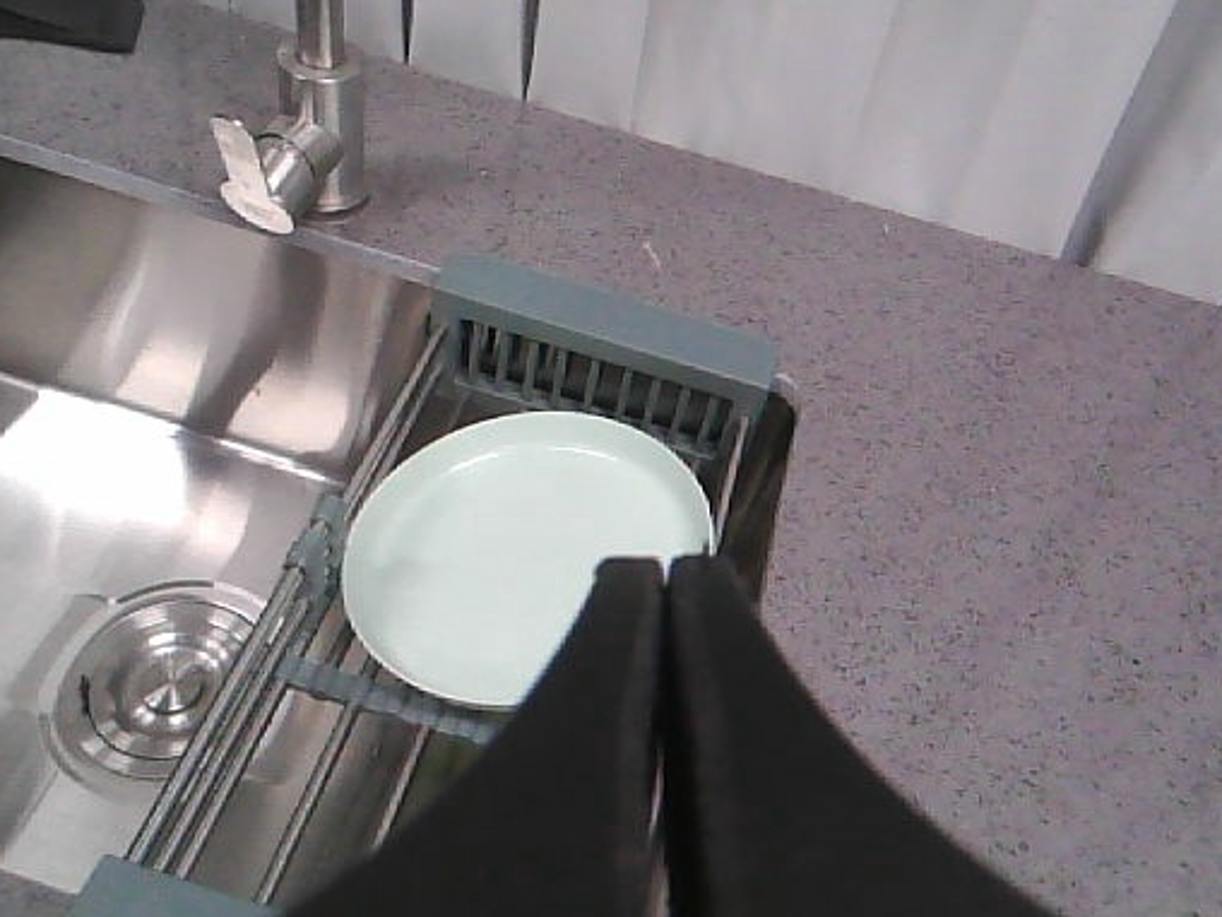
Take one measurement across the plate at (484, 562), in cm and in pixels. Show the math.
Physical size ≈ 17.7 cm
Edges: (371, 654), (644, 433)
Apparent size = √((644 - 371)² + (654 - 433)²) = 351 px
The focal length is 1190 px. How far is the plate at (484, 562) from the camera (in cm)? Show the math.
Depth = focal length × physical size / apparent size = 1190 × 17.7 / 351 = 60.0 cm
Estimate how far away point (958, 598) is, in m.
0.565
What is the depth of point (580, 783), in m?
0.076
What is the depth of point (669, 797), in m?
0.100
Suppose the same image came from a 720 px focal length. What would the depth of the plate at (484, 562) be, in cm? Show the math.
Depth = focal length × physical size / apparent size = 720 × 17.7 / 351 = 36.3 cm
